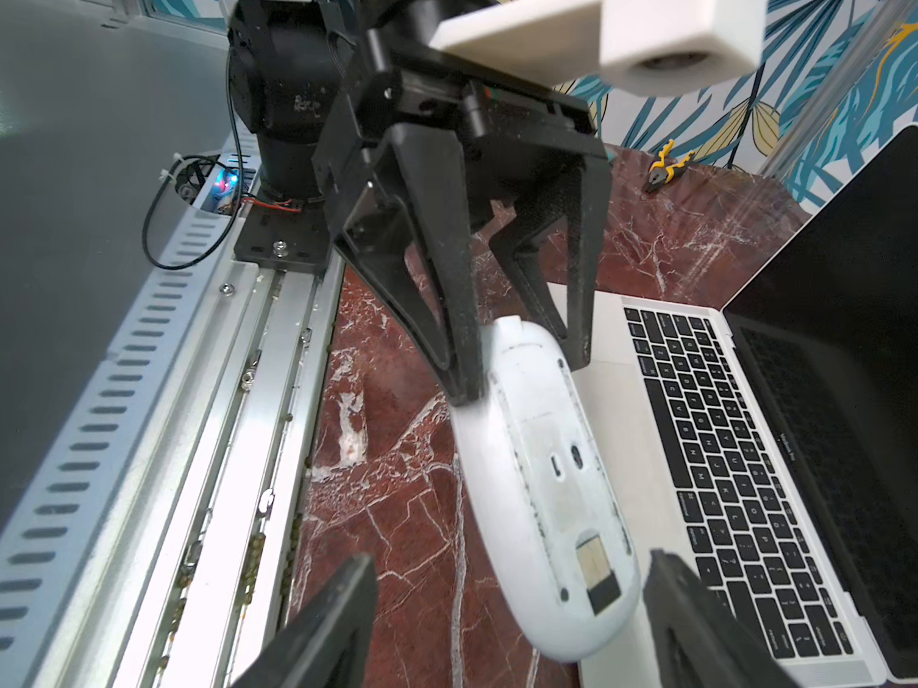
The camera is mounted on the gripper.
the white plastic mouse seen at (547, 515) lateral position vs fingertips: 0.4in right
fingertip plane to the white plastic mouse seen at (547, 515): 1.2in
